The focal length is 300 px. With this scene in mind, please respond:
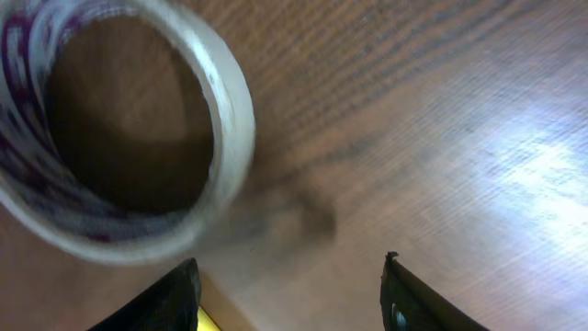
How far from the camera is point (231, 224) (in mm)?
122

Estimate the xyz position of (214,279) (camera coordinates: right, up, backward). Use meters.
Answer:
(-0.034, -0.050, -0.130)

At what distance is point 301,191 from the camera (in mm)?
115

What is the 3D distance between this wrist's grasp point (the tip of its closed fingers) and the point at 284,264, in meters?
0.031

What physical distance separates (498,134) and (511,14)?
0.038m

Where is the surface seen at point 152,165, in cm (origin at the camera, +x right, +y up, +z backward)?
(-5.5, -0.1, -11.8)

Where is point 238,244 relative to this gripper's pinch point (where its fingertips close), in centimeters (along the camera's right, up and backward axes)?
(-2.2, 0.2, -2.9)

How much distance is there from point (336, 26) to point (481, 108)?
0.186ft

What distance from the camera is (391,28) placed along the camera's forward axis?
0.319 feet

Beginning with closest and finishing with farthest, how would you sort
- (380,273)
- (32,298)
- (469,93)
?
(469,93) < (380,273) < (32,298)

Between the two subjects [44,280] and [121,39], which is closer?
[121,39]

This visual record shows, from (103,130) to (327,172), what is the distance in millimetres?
89

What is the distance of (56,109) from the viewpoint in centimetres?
11.6

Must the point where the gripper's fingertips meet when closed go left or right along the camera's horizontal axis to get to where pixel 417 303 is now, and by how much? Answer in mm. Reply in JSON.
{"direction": "right", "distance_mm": 29}

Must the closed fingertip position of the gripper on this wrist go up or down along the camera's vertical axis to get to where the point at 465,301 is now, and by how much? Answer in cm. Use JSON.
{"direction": "down", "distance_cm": 2.1}

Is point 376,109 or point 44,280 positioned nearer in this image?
point 376,109

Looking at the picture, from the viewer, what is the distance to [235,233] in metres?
0.123

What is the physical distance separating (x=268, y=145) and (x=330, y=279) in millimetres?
61

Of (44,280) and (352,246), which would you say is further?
(44,280)

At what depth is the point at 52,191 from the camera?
12.0cm

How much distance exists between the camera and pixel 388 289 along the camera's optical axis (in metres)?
0.087

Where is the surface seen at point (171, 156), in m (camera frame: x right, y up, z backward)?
(-0.047, 0.003, -0.117)

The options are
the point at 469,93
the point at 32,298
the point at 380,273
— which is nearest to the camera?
the point at 469,93

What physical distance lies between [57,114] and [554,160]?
186mm

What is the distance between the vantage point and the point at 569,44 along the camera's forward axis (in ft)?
0.306

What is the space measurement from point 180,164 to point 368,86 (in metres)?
0.076

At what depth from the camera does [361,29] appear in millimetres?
98
